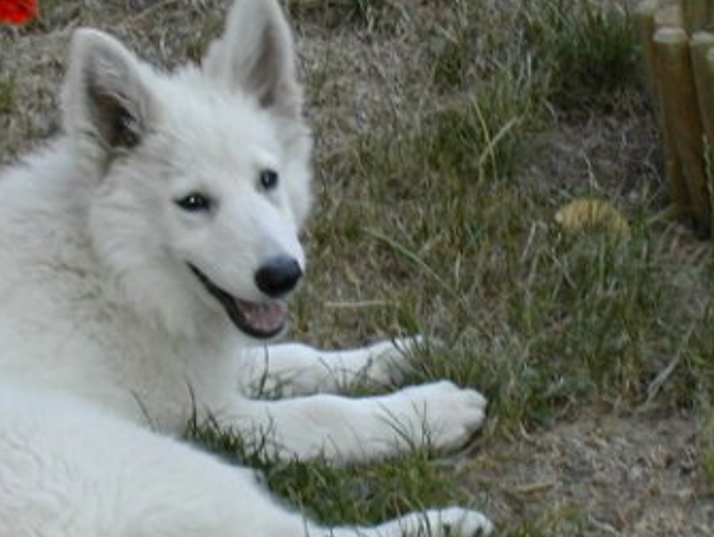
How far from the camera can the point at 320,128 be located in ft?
19.3

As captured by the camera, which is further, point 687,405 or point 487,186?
point 487,186

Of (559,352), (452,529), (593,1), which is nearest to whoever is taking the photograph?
(452,529)

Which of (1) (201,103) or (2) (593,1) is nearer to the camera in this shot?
(1) (201,103)

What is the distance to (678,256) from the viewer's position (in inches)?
202

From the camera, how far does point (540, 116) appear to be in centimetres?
577

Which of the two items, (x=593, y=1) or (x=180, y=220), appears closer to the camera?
(x=180, y=220)

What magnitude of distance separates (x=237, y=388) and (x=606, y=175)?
4.99 feet

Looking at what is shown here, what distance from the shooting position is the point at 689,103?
5165 mm

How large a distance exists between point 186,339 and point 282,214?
339mm

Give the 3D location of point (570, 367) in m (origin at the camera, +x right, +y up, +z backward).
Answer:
(0.48, -0.22, -4.69)

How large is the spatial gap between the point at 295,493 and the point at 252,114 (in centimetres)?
85

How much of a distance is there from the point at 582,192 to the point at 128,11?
5.58ft

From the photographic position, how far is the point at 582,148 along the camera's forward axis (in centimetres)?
573

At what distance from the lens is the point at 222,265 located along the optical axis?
13.7ft

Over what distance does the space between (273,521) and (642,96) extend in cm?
240

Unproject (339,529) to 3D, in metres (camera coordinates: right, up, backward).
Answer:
(-0.03, -0.50, -3.97)

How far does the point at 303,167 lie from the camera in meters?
4.57

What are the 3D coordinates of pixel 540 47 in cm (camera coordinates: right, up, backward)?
(53, 64, -596)

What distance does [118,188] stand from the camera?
14.2ft

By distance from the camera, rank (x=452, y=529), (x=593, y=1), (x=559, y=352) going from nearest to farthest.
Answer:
(x=452, y=529)
(x=559, y=352)
(x=593, y=1)

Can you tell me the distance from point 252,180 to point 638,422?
1.01 m

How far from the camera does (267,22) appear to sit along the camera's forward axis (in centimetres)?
448
